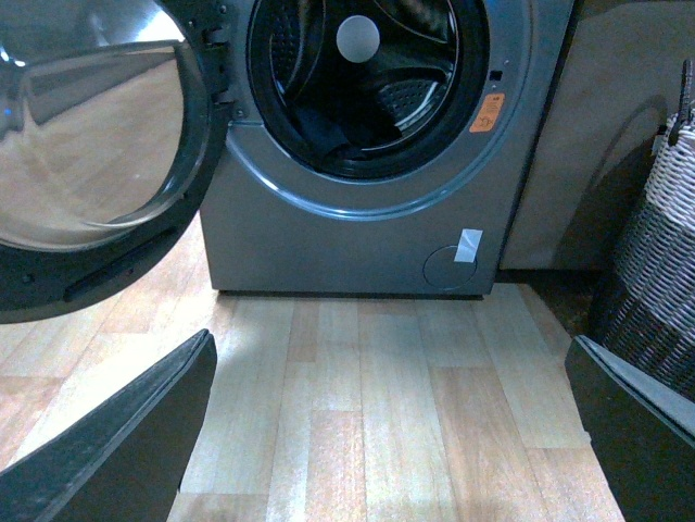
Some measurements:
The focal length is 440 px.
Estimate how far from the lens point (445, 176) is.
82.6 cm

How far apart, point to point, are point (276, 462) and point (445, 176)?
58.0 cm

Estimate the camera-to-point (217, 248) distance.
89.5 cm

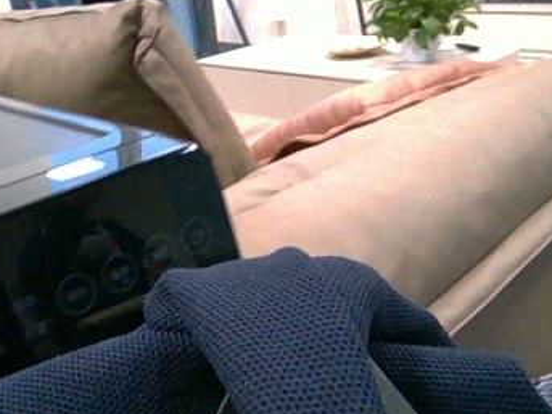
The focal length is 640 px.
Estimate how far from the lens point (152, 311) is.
9.6 cm

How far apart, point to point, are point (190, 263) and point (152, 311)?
21.2 cm

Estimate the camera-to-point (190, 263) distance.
30.6 cm

